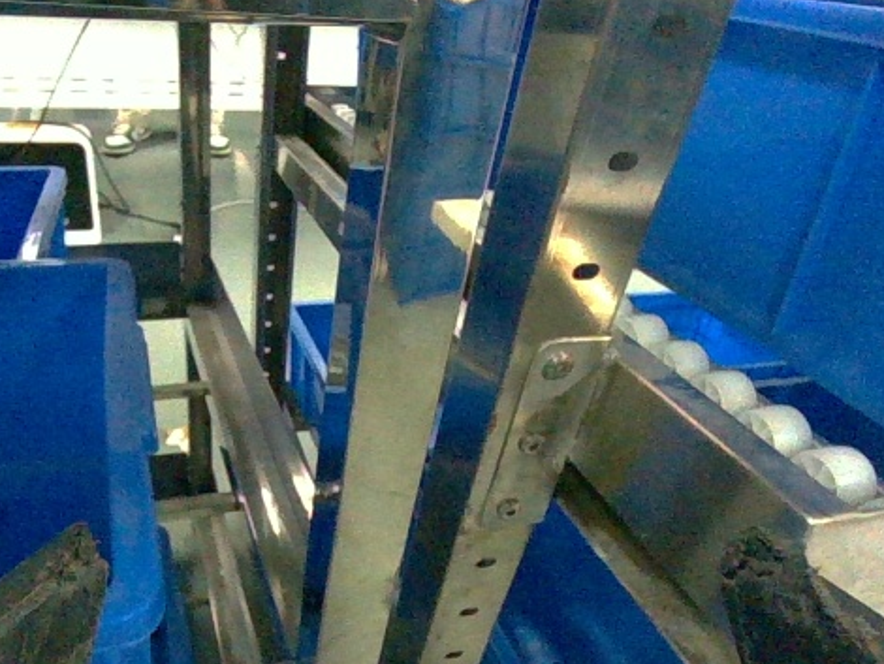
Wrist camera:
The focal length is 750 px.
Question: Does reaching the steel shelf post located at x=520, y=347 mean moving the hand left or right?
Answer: Right, I think.

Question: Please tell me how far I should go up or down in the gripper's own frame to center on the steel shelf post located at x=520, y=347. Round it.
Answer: You'd move 9 centimeters down.

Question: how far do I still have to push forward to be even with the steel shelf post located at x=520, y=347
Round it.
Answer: Approx. 23 centimeters.

